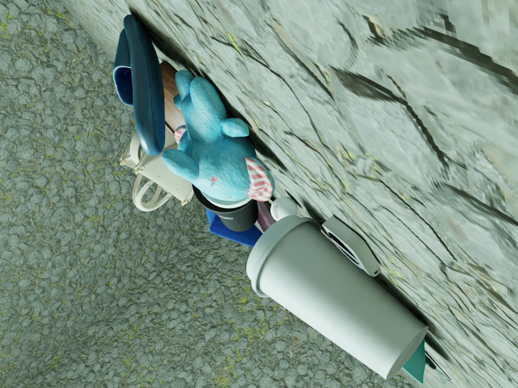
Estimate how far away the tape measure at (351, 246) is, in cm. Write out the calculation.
Edges: (327, 220), (380, 272)
Actual size parallel to the image plane ≈ 8.3 cm
Size in the image = √((380 − 327)² + (272 − 220)²) = 74 px
Focal length ≈ 500 px
Depth = focal length × actual size / size in the image = 500 × 8.3 / 74 = 56.1 cm
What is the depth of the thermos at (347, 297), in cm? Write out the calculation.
Edges: (263, 236), (402, 367)
Actual size parallel to the image plane ≈ 25.1 cm
Size in the image = √((402 − 263)² + (367 − 236)²) = 191 px
Depth = focal length × actual size / size in the image = 500 × 25.1 / 191 = 65.7 cm
